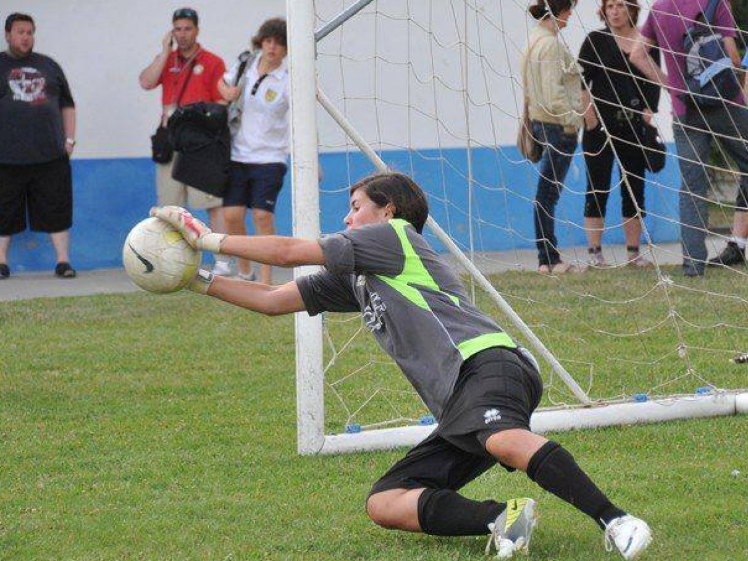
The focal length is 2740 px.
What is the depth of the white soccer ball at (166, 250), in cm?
925.8
